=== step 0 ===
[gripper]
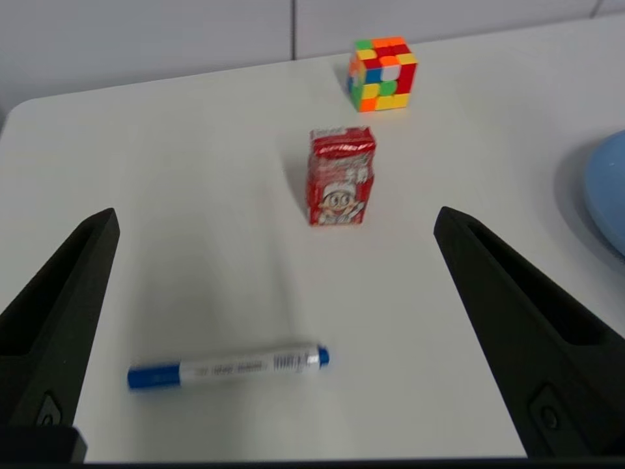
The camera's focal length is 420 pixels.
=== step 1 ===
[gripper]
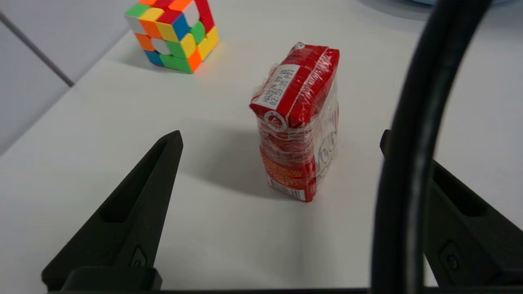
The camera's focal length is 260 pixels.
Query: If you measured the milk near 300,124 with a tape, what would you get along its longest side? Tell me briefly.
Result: Looks like 9.3 cm.
